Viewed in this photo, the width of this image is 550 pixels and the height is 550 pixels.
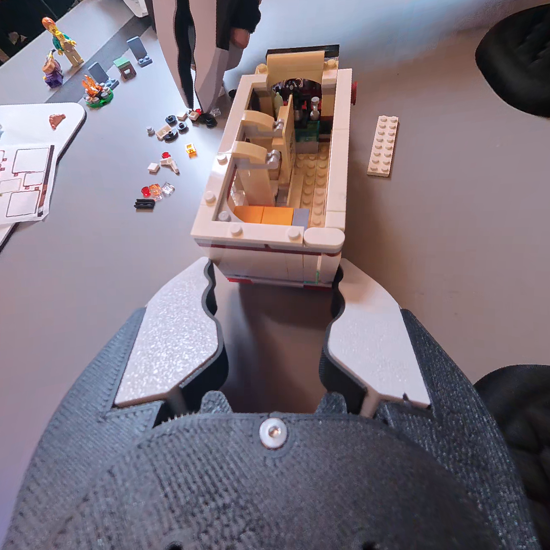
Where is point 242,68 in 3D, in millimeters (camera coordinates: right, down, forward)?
(-36, -233, 261)

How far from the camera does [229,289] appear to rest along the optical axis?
0.161 m

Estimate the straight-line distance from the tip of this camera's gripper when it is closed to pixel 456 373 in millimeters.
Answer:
101

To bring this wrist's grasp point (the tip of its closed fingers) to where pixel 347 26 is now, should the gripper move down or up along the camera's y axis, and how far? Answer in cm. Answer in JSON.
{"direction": "up", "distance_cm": 27.6}

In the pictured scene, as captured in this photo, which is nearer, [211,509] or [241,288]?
[211,509]

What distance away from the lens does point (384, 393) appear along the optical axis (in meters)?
0.062

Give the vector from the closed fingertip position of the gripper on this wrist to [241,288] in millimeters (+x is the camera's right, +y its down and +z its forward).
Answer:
(-23, 18, 16)

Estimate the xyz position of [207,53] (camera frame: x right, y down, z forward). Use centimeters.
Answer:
(-5.7, -18.7, 19.5)

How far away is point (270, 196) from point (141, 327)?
9.4 centimetres

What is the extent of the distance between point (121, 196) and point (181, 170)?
5.8 centimetres

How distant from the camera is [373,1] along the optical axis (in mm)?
279

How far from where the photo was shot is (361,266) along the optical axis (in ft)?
0.511

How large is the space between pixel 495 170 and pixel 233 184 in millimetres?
193

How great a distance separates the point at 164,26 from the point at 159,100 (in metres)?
0.071

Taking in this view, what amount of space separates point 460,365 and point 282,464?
13.0 centimetres

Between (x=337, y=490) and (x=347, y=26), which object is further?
(x=347, y=26)

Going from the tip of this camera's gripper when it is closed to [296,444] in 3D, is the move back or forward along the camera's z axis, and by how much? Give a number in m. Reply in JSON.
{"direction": "back", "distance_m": 0.096}

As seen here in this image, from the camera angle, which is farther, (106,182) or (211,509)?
(106,182)

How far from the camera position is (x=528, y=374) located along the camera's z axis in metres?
0.111

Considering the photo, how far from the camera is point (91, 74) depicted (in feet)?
0.879

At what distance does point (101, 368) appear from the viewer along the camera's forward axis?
2.62 inches

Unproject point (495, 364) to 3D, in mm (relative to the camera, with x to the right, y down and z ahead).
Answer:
(119, 49, 125)

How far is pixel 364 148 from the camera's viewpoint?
0.194 metres

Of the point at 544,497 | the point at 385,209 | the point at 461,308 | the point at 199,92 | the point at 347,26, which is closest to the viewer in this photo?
the point at 544,497

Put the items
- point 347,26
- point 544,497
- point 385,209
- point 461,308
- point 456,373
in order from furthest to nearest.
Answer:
point 347,26, point 385,209, point 461,308, point 544,497, point 456,373

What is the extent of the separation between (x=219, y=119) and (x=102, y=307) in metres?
0.202

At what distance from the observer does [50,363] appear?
0.510 ft
